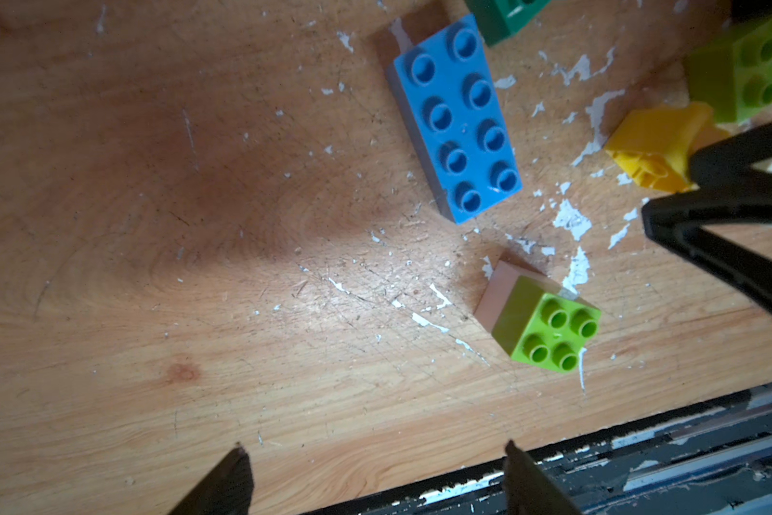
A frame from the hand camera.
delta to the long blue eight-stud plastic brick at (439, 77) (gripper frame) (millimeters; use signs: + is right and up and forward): 24, 96, 74
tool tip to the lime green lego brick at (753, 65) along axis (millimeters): 89
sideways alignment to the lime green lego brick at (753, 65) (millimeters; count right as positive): 152
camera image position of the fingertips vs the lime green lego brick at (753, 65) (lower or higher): lower
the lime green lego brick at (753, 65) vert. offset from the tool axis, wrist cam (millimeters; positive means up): 102
